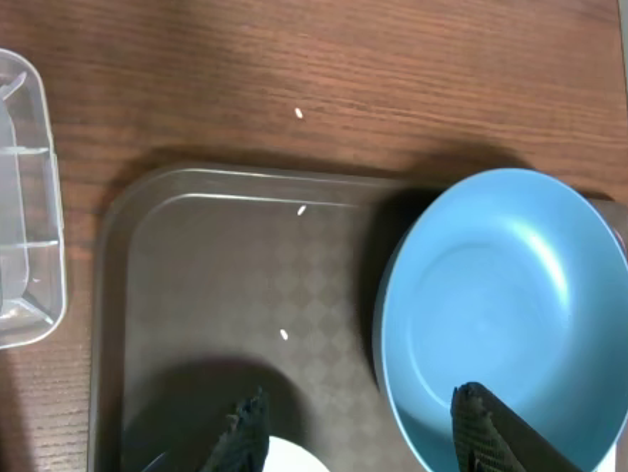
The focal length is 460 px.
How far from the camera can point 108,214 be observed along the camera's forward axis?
0.244 metres

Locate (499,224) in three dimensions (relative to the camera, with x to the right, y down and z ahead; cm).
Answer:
(13.0, -0.8, 31.4)

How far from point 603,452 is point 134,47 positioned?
0.372m

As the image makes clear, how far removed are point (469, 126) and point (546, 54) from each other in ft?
0.359

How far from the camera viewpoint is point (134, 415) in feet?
0.786

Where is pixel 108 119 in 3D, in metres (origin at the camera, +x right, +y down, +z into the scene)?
(-0.107, -0.062, 0.255)

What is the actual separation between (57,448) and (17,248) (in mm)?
98

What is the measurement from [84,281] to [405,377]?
18.9cm

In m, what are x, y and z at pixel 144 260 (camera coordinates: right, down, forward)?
(-0.087, 0.013, 0.250)

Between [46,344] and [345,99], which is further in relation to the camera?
[345,99]

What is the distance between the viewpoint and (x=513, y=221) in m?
0.313

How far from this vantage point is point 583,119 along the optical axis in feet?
1.219

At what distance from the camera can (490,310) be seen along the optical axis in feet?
1.027

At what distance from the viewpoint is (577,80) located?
14.76 inches

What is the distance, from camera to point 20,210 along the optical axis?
0.775 feet

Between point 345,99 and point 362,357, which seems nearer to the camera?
point 362,357

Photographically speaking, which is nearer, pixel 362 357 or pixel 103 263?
pixel 103 263

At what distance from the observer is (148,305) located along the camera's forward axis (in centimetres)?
24.8

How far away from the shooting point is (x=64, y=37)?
25.4 centimetres

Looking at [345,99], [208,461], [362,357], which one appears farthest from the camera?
[345,99]

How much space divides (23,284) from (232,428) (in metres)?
0.204

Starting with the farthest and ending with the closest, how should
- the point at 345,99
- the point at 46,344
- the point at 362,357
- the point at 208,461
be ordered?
the point at 345,99, the point at 362,357, the point at 46,344, the point at 208,461

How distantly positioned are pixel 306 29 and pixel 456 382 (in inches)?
9.85
